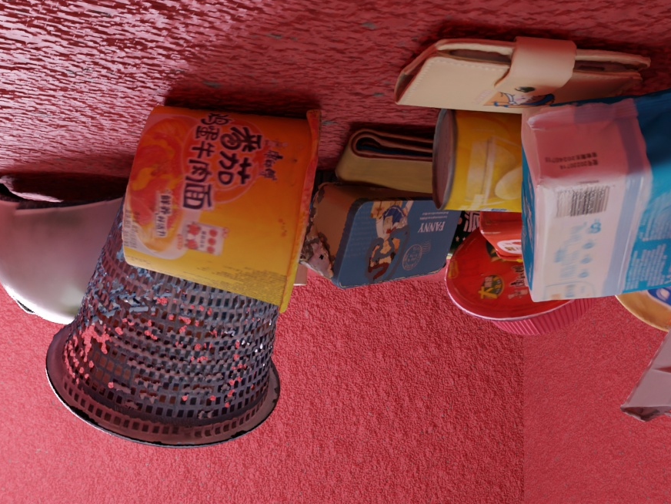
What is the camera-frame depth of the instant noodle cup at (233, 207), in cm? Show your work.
Edges: (280, 117), (280, 311)
Physical span across the line of sight ~ 13.1 cm
Span in pixels = 311 - 117 = 194 px
Focal length ~ 710 px
Depth = focal length * physical span / span in pixels = 710 * 13.1 / 194 = 47.9 cm
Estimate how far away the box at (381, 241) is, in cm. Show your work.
Edges: (305, 235), (455, 234)
Physical span across the line of sight ~ 14.5 cm
Span in pixels = sqrt((455 - 305)**2 + (235 - 234)**2) = 150 px
Depth = focal length * physical span / span in pixels = 710 * 14.5 / 150 = 68.6 cm
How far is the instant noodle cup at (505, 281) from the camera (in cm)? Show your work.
Edges: (454, 251), (570, 323)
Physical span across the line of sight ~ 15.1 cm
Span in pixels = sqrt((570 - 454)**2 + (323 - 251)**2) = 137 px
Depth = focal length * physical span / span in pixels = 710 * 15.1 / 137 = 78.3 cm
